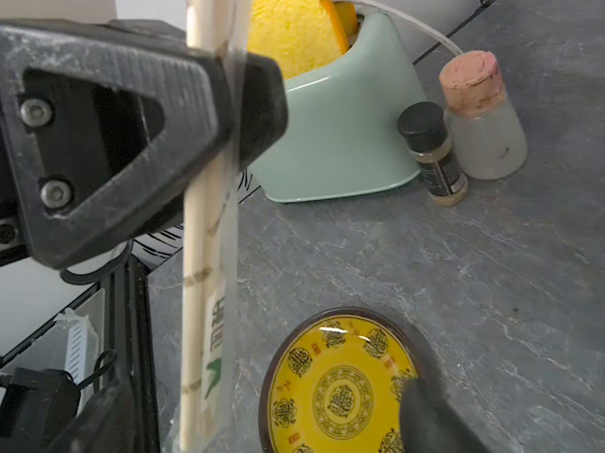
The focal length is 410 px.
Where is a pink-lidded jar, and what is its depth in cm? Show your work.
Position in the image: (487, 134)
Edge pixels: (457, 57), (501, 176)
Span in the image = sqrt((501 - 457)^2 + (176 - 57)^2) = 127 px
True span ≈ 12.0 cm
Distance from the camera = focal length * true span / span in the image = 410 * 12.0 / 127 = 38.7 cm
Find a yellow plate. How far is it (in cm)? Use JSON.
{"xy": [342, 368], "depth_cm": 36.3}
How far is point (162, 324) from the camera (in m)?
0.535
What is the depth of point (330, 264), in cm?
45.1
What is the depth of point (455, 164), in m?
0.392
